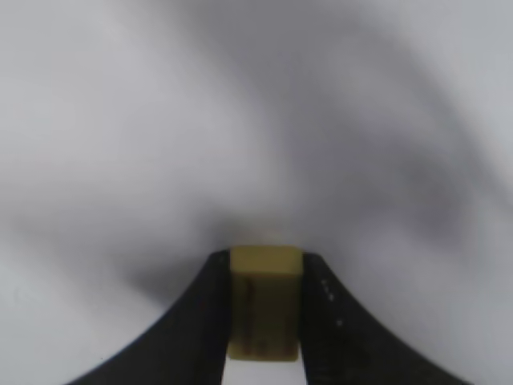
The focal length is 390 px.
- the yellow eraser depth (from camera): 4 inches.
